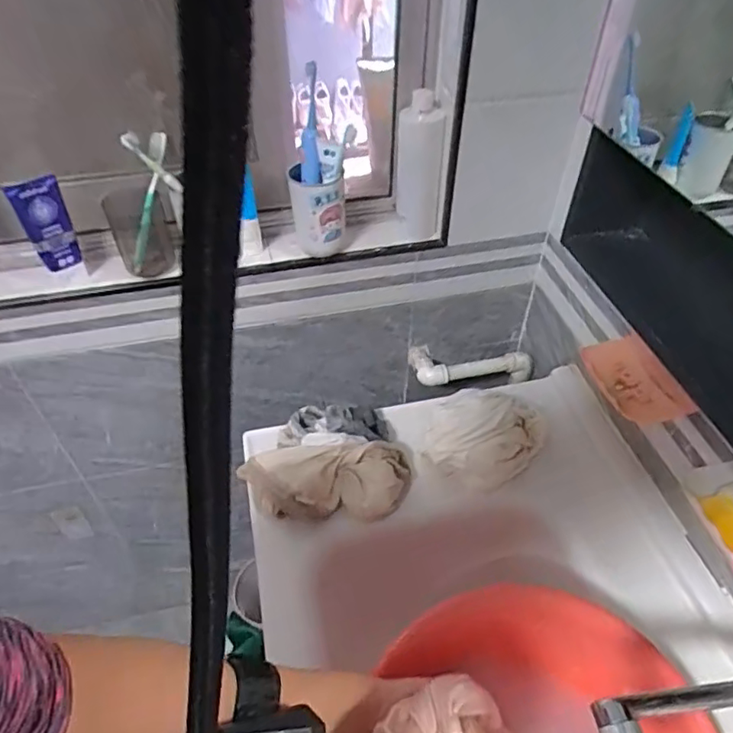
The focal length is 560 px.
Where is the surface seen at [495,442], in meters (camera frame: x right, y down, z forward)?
(0.164, 0.096, 0.711)

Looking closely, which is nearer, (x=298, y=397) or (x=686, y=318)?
(x=686, y=318)

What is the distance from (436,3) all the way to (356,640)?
844mm

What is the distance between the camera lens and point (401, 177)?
90.4 cm

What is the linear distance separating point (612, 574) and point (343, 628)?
13.95 inches

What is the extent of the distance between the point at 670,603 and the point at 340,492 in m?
0.421

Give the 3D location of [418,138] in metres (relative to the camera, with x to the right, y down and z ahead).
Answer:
(0.078, -0.343, 0.844)

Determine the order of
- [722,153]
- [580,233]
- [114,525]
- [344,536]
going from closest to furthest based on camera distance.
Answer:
[580,233] → [344,536] → [722,153] → [114,525]

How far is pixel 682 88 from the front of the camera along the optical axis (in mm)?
1152

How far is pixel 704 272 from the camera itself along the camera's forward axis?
69.7 cm

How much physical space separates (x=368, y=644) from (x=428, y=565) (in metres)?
0.127

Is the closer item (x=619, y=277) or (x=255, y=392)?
(x=619, y=277)

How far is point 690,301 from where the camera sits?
2.380ft

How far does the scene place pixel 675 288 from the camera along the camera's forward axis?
71.7 cm

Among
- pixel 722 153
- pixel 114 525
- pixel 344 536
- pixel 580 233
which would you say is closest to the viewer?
pixel 580 233

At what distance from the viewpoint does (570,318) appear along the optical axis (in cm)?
104.9

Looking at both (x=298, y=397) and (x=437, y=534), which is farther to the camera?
(x=298, y=397)

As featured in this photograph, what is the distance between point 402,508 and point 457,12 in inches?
25.95

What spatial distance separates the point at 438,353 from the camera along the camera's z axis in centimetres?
107.3

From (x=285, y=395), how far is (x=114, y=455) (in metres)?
0.343

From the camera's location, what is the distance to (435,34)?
756mm

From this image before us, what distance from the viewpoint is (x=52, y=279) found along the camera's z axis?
0.837 meters

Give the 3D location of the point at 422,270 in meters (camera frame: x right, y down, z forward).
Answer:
(0.093, -0.159, 0.932)
